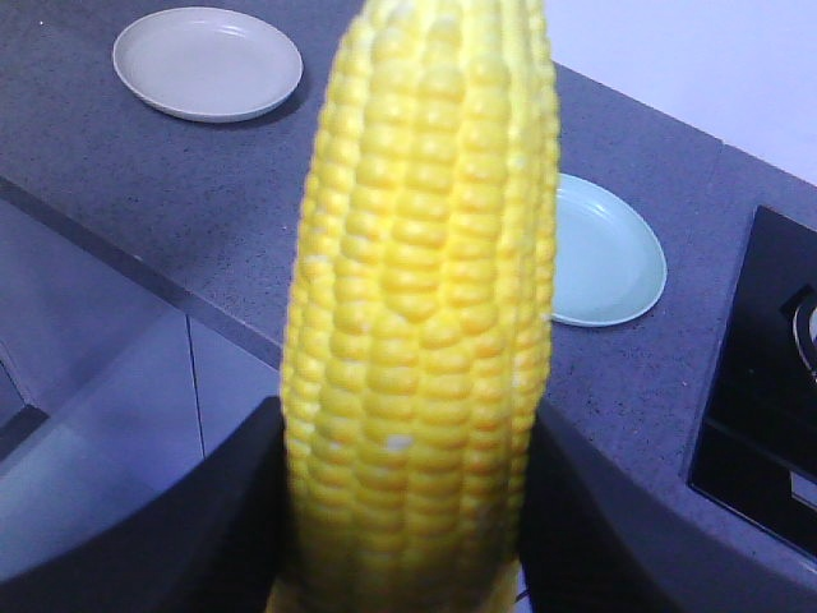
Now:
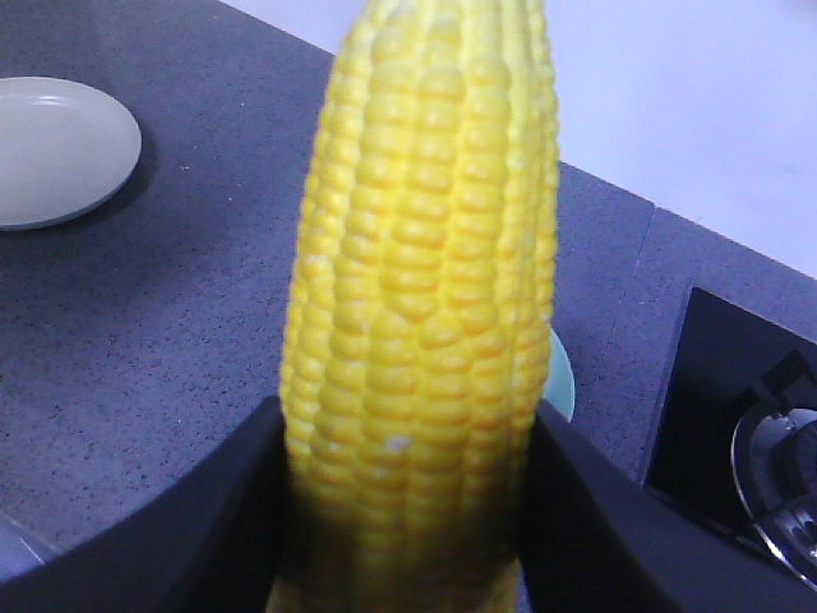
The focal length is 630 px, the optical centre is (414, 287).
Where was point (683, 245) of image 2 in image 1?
[749, 174]
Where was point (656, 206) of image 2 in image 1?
[723, 143]
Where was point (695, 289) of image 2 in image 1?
[760, 207]
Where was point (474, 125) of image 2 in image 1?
moved
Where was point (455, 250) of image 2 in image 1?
moved
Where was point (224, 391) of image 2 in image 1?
hidden
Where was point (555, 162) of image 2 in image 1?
moved
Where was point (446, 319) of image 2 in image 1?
moved
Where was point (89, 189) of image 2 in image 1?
[266, 99]
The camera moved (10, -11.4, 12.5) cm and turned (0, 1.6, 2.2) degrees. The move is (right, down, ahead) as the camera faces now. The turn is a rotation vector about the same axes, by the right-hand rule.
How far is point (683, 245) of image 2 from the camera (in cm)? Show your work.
Same point in image 1: (749, 174)
Lens distortion: small
With the camera's turn undone = (749, 174) rotated by (0, -1.6, -2.2) degrees = (722, 163)
Shift in y = 163 − 245 = -82 px
Pixels from centre = 163 − 287 = -124 px
Depth = (focal length × move down − pixels from centre × move ahead) / shift = (630 × (-11.4) − (-124) × 12.5) / (-82) = (-7182 − (-1550)) / (-82) = -5632 / (-82) = 68.7 cm
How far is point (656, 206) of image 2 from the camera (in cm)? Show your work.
Same point in image 1: (723, 143)
Lens distortion: small
With the camera's turn undone = (723, 143) rotated by (0, -1.6, -2.2) degrees = (696, 134)
Shift in y = 134 − 206 = -72 px
Pixels from centre = 134 − 287 = -153 px
Depth = (focal length × move down − pixels from centre × move ahead) / shift = (630 × (-11.4) − (-153) × 12.5) / (-72) = (-7182 − (-1912.5)) / (-72) = -5269.5 / (-72) = 73.2 cm
